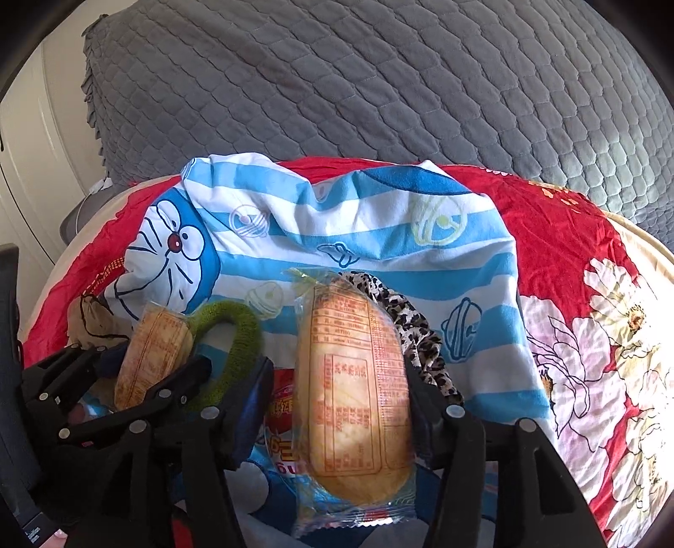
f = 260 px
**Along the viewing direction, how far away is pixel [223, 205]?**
About 20.0 centimeters

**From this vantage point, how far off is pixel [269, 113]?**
About 35.2 centimeters

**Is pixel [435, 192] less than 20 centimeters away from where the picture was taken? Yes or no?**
Yes

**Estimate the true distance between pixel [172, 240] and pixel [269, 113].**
About 30.4 centimeters

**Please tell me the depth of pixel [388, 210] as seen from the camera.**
About 16.9 centimeters

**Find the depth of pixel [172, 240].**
About 19.6 centimeters

